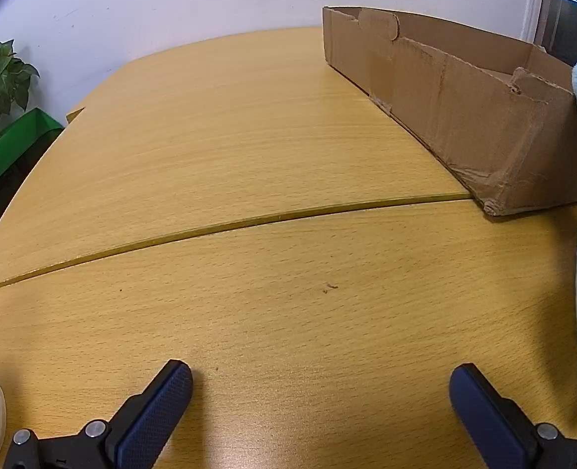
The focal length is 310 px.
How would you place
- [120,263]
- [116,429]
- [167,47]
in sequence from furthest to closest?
[167,47] → [120,263] → [116,429]

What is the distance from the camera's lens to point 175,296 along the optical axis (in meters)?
0.16

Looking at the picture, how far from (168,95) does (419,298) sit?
0.41 meters

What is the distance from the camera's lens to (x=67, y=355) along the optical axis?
0.442 ft

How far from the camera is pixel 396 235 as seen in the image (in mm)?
175

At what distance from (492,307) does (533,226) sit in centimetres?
9.3

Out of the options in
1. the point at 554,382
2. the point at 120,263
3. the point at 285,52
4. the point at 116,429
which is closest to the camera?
the point at 116,429

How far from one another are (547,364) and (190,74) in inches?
22.52

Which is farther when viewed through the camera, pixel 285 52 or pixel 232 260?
pixel 285 52

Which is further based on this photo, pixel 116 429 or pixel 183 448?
pixel 183 448

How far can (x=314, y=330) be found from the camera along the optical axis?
0.453 feet

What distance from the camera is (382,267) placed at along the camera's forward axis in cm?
16.0

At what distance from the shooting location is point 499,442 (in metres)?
0.05

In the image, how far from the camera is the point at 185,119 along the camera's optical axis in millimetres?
308

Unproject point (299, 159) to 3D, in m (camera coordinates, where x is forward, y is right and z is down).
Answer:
(0.230, 0.008, -0.058)

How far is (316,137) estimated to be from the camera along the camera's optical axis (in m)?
0.25

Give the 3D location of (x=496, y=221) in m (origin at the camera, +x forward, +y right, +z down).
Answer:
(0.180, 0.145, -0.014)

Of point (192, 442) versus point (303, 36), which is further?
point (303, 36)

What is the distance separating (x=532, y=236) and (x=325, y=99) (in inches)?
9.54

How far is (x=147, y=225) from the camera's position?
196mm

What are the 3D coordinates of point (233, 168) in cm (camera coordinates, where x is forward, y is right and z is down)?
(22.9, -4.3, -5.1)

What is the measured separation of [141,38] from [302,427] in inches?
38.44

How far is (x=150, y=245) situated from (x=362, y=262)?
0.439 feet
